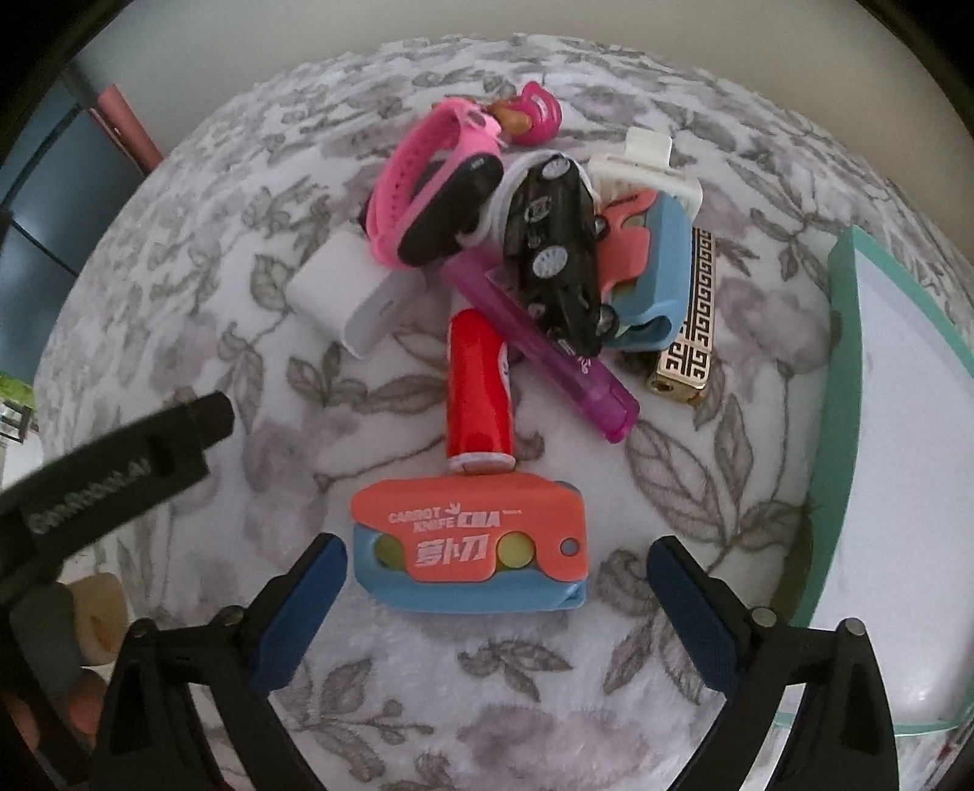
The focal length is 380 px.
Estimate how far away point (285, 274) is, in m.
0.164
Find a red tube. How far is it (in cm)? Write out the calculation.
Position in the image: (478, 386)
Edges: (448, 390), (509, 386)
Apparent size = sqrt((509 - 448)^2 + (390 - 386)^2) = 61 px
True size: about 1.8 cm
Depth = focal length * true size / apparent size = 380 * 1.8 / 61 = 11.2 cm
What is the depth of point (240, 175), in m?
0.215
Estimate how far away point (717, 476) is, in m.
0.116
